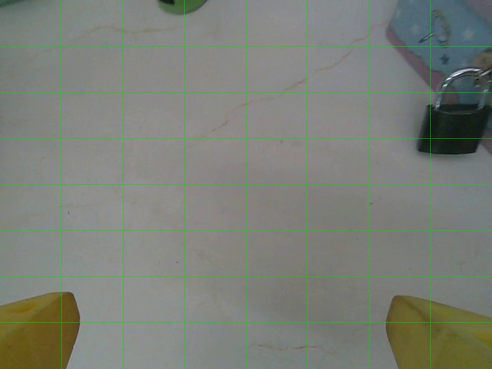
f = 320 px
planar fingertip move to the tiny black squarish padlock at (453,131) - right by 5.2 inches; up by 0.9 inches
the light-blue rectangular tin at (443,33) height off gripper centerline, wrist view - up by 2.9 inches
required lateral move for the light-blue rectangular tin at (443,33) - right
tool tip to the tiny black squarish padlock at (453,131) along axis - 4.7 inches
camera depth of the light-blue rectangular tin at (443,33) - 7.6 inches
